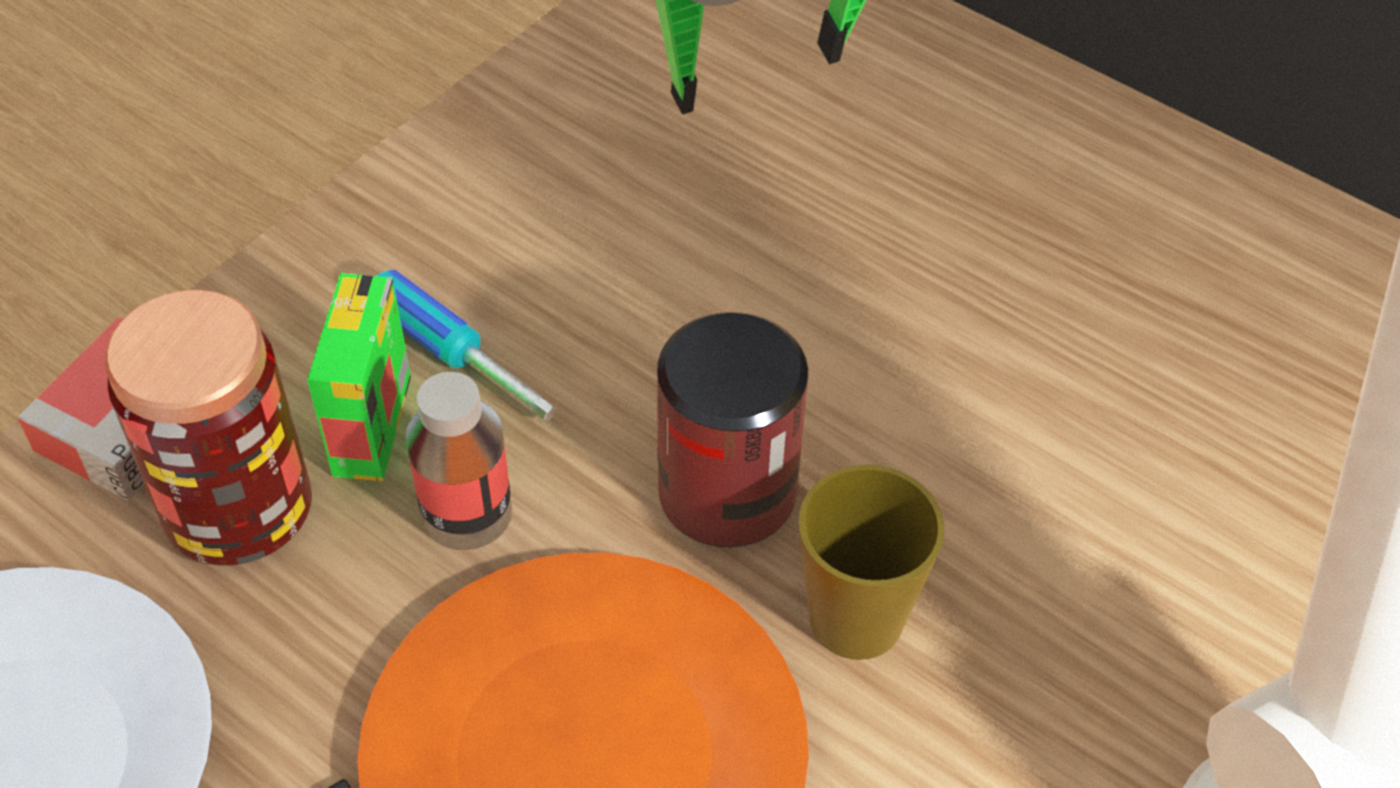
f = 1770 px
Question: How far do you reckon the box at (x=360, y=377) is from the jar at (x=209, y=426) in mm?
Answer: 88

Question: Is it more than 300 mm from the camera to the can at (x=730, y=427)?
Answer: Yes

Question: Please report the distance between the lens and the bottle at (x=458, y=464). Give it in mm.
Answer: 866

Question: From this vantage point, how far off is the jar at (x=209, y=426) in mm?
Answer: 822

